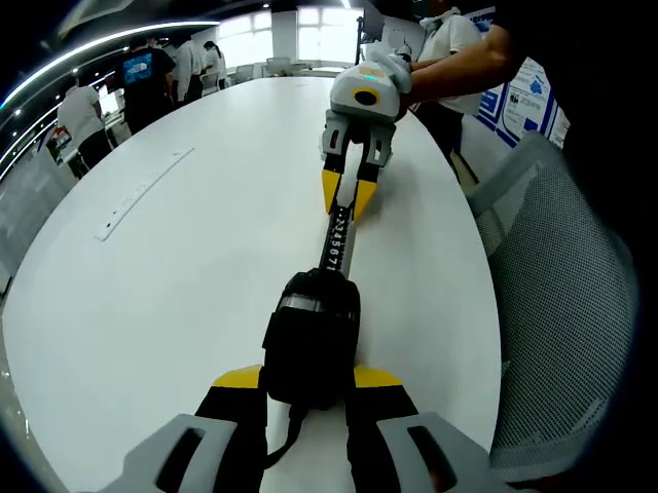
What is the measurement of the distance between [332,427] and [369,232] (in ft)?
0.667

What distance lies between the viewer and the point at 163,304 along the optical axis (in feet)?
0.625

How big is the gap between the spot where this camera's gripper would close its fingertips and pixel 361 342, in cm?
6.9

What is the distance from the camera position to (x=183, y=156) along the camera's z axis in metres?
0.394

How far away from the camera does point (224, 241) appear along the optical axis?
0.784 ft

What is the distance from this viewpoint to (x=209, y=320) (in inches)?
7.25

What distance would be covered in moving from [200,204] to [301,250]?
179 millimetres

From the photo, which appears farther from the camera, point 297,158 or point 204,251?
point 297,158

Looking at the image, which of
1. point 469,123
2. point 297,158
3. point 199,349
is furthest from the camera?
point 469,123

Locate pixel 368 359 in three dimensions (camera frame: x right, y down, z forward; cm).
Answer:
(4.0, 8.4, 16.6)

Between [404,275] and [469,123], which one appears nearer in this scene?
[404,275]

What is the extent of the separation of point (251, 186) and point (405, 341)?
28.4cm

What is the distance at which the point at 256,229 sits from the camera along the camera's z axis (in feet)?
0.817

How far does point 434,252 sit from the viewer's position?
23.0 cm

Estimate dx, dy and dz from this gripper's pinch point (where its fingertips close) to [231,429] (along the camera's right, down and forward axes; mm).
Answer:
(-33, -1, -63)

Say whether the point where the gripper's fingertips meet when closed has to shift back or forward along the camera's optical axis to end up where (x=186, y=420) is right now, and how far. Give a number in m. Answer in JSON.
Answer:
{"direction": "back", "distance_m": 0.065}

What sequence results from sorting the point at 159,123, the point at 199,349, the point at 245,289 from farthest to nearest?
the point at 159,123, the point at 245,289, the point at 199,349

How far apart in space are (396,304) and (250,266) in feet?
0.495

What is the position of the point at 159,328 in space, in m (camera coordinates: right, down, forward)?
(-0.168, 0.072, 0.175)

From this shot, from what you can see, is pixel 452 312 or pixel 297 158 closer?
pixel 452 312

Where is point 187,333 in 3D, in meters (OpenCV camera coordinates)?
(-0.129, 0.071, 0.175)

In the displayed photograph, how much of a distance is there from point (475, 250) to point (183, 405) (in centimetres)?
36.7

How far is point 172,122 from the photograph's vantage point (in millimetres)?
654

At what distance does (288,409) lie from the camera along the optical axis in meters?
0.143

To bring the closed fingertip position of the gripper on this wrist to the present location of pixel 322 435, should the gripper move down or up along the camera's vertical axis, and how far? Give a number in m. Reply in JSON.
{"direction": "down", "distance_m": 0.079}

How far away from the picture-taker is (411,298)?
0.649ft

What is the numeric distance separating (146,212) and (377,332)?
39.4 cm
